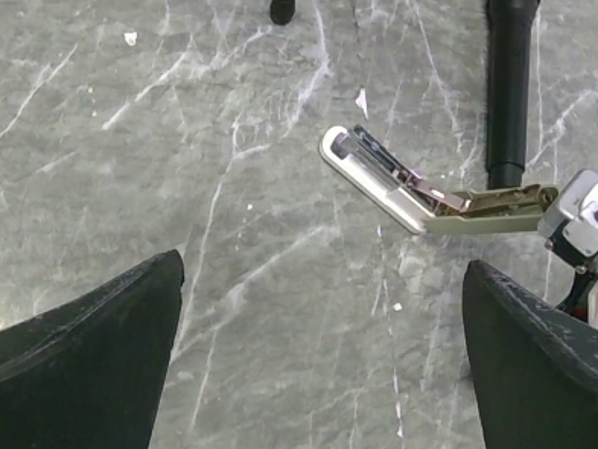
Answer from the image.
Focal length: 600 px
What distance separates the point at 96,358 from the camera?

That's 10.3 centimetres.

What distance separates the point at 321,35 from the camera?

That's 46.6 centimetres.

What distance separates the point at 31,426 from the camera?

That's 8.4 centimetres.

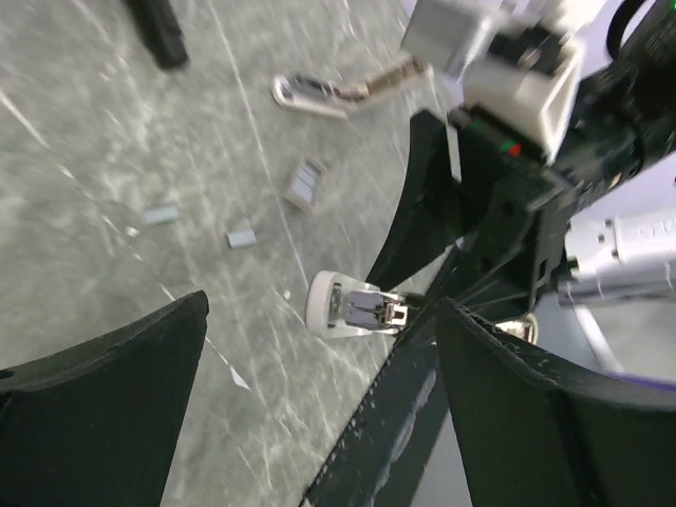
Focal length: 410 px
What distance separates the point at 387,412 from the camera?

That's 43.2 centimetres.

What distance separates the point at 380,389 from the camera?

That's 43.5 centimetres.

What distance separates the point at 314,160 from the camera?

That's 43.8 centimetres.

